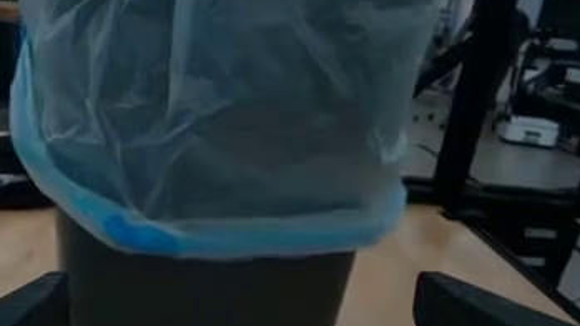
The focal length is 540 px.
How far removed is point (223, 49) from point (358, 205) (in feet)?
0.37

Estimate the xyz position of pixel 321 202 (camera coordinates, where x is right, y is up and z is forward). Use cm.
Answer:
(1.6, -2.1, 29.0)

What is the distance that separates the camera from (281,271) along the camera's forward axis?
0.33m

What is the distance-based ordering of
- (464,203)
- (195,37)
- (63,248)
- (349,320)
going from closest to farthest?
(195,37), (63,248), (349,320), (464,203)

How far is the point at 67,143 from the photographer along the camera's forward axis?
0.832ft

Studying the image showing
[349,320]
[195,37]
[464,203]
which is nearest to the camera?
[195,37]

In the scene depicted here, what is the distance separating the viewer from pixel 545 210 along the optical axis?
894 mm

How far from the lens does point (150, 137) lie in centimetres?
25.1

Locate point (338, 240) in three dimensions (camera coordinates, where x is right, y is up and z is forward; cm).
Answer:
(2.5, -4.2, 29.3)

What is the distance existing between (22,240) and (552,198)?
78.5cm

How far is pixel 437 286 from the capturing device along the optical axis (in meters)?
0.10

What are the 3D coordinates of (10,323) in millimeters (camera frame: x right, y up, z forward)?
(-41, -24, 73)

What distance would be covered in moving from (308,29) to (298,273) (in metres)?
0.15

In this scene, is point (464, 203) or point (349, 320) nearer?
point (349, 320)

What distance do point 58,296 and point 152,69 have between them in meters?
0.18

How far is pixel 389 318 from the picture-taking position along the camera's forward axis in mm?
488

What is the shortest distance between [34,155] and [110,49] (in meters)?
0.07

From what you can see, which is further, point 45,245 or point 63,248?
point 45,245

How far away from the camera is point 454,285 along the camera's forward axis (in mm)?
102

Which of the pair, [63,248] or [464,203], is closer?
[63,248]

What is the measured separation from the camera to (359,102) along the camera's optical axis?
27.9cm

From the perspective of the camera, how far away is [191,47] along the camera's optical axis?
24.1 centimetres

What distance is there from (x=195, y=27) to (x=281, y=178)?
0.281 feet
